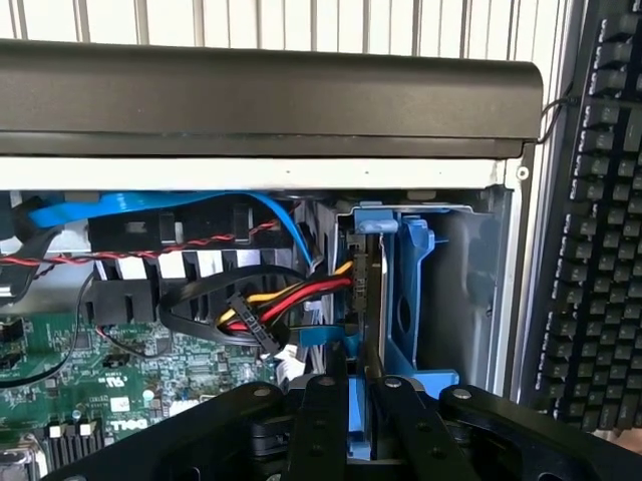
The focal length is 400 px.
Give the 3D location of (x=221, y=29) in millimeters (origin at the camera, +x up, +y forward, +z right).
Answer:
(158, 287, -73)

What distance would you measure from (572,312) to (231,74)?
0.338 metres

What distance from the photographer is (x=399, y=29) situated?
0.302 m

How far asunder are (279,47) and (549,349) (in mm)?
334

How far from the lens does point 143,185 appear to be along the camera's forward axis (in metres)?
0.136

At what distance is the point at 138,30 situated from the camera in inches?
11.02

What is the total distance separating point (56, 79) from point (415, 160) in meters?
0.123

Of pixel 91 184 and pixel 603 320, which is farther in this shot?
pixel 603 320

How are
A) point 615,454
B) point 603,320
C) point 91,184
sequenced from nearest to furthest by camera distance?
point 615,454, point 91,184, point 603,320

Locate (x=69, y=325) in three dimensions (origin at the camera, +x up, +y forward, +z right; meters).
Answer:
(-0.060, 0.290, -0.186)

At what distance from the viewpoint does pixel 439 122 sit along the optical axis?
0.143 m

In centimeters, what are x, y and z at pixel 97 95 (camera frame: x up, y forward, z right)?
(4.9, 12.7, -7.3)

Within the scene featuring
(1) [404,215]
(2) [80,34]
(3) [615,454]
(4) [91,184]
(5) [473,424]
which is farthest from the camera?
(2) [80,34]

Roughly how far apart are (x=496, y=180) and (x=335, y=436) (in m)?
0.116

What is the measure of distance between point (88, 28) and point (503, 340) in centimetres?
32.8

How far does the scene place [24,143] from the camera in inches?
5.05

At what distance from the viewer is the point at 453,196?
0.167 m

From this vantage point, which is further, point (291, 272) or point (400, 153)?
point (291, 272)

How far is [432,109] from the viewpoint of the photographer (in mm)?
142

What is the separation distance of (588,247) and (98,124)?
34.7 cm

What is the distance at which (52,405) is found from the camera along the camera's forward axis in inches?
11.79

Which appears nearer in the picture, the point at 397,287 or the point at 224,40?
the point at 397,287

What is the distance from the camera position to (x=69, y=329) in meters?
0.291
